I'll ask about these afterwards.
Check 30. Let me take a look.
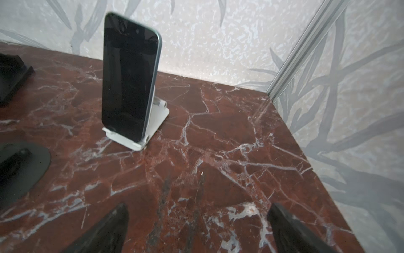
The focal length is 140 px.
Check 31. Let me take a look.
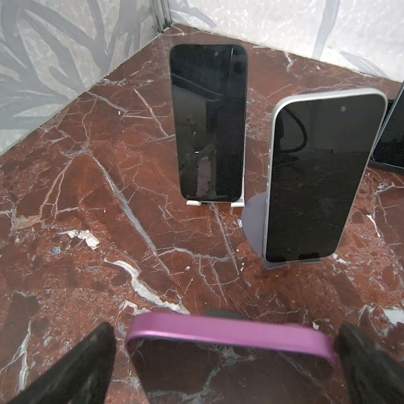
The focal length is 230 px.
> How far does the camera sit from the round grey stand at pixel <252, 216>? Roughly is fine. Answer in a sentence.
The camera sees the round grey stand at pixel <252, 216> at a depth of 28 cm.
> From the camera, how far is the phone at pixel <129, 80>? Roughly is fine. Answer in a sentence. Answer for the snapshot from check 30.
The phone at pixel <129, 80> has a depth from the camera of 18 cm.
